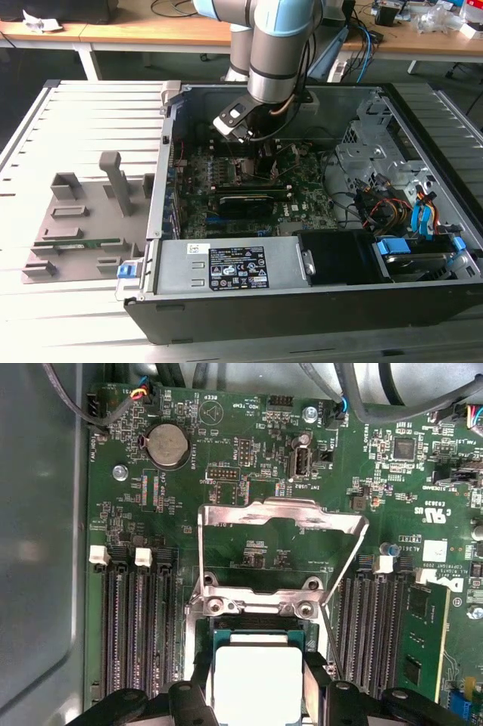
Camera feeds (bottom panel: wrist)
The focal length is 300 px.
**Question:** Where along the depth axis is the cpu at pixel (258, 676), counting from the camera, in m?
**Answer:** 0.140 m

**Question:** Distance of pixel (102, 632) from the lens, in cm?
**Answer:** 15.6 cm

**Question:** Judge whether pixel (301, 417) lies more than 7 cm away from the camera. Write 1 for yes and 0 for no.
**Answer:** 1

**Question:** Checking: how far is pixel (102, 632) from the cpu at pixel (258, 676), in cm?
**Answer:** 8.4 cm

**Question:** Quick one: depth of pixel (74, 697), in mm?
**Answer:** 154 mm

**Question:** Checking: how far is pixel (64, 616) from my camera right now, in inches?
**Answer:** 5.6 in

